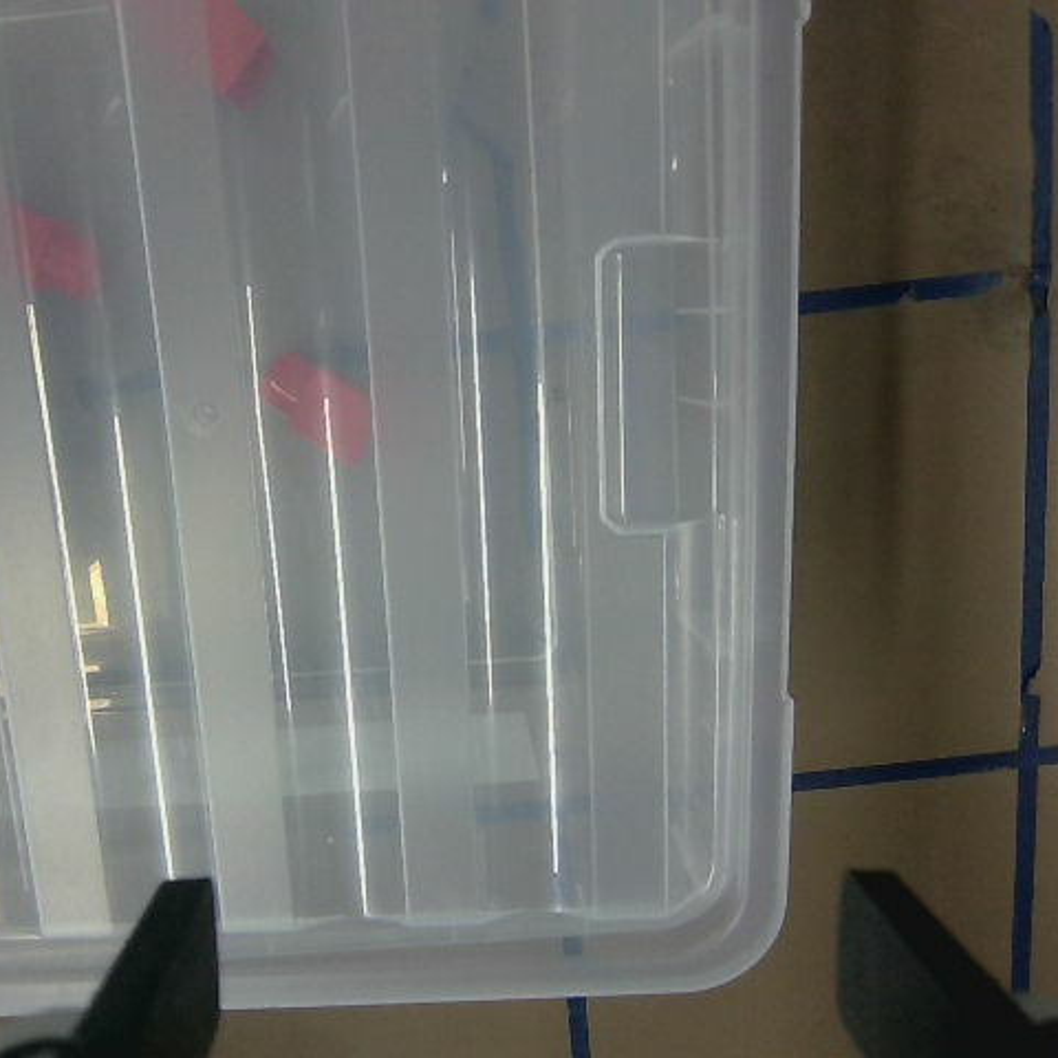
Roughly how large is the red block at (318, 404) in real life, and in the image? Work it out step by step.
Physical size ≈ 4.5 cm
Edges: (270, 372), (371, 440)
Size in pixels = √((371 − 270)² + (440 − 372)²) = 122 px
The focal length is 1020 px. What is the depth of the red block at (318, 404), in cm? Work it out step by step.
Depth = focal length × physical size ÷ size in pixels = 1020 × 4.5 ÷ 122 = 37.6 cm
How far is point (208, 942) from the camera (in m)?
0.141
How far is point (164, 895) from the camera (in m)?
0.138
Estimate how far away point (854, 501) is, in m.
0.485
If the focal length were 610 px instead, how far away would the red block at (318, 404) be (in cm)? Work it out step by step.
Depth = focal length × physical size ÷ size in pixels = 610 × 4.5 ÷ 122 = 22.5 cm
